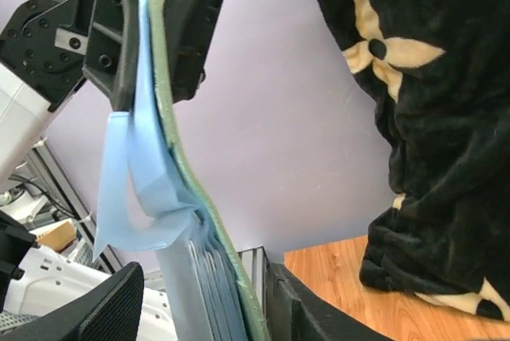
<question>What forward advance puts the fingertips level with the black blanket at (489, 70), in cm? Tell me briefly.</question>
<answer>28.7cm forward.</answer>
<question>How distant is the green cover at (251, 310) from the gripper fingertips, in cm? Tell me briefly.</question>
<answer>Something like 2.7cm.</answer>
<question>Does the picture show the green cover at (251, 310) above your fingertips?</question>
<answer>No.</answer>
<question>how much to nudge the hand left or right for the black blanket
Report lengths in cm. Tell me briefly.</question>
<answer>It comes to 26.7cm right.</answer>
